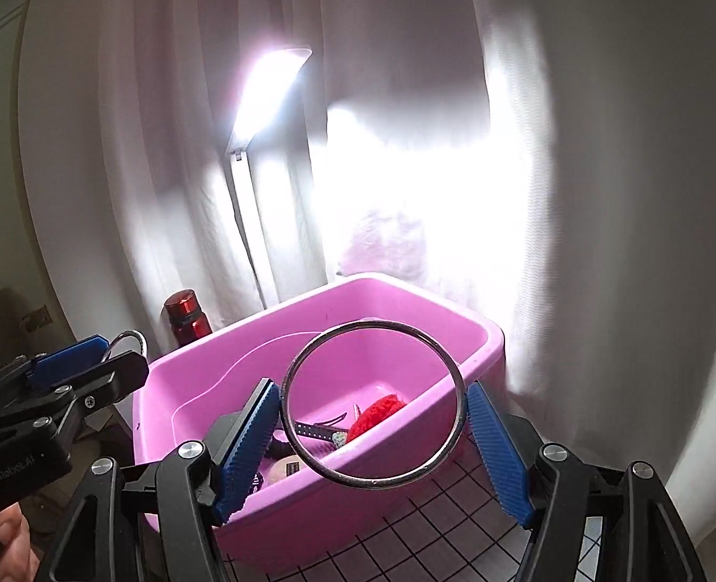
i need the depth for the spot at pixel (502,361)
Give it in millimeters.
approximately 283 millimeters
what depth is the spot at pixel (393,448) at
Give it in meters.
approximately 0.243 meters
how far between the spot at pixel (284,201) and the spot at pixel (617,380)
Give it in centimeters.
approximately 56.4 centimeters
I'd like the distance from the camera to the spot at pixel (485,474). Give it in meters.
approximately 0.339 meters
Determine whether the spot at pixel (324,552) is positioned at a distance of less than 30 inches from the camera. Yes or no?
yes
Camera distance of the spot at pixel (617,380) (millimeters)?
approximately 223 millimeters
